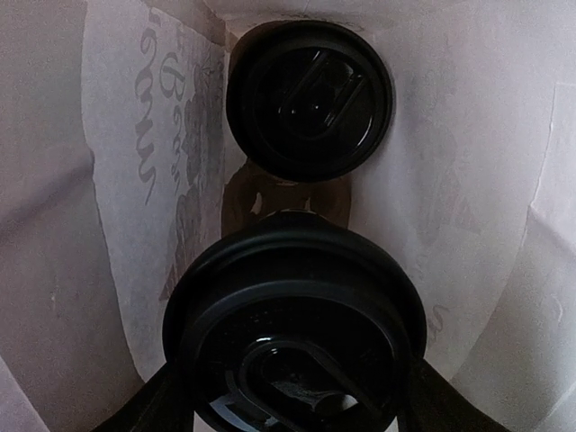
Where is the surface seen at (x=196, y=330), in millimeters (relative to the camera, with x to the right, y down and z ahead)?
(-25, 30, 79)

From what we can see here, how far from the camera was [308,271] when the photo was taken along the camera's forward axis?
8.2 cm

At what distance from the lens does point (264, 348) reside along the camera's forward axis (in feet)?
0.257

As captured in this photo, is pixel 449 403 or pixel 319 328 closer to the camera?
pixel 449 403

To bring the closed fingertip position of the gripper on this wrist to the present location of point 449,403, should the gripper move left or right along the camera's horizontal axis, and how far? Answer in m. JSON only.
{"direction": "right", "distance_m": 0.036}

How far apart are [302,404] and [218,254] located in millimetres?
50

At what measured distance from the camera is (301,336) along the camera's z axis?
3.13 inches

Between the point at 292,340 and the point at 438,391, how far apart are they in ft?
0.132

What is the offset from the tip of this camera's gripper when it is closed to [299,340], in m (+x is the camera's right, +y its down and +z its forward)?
(0.001, -0.019, -0.016)

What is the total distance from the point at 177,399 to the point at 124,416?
2.1 centimetres

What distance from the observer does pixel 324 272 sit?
83 mm

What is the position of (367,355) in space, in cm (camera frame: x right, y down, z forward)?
(2.1, 3.8, 7.9)

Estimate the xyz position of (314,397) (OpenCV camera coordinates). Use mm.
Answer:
(7, 50, 79)

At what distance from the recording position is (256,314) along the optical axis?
8.0 cm

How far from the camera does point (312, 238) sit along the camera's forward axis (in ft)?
0.298

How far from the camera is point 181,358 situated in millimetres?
80

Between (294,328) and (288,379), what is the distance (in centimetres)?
1.6

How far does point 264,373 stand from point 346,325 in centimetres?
2.6

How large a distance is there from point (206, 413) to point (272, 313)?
0.039 meters

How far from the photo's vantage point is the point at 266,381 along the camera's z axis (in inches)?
3.13

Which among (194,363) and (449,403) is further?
(194,363)

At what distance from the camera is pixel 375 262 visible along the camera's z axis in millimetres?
91

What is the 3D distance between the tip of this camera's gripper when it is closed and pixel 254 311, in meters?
0.031
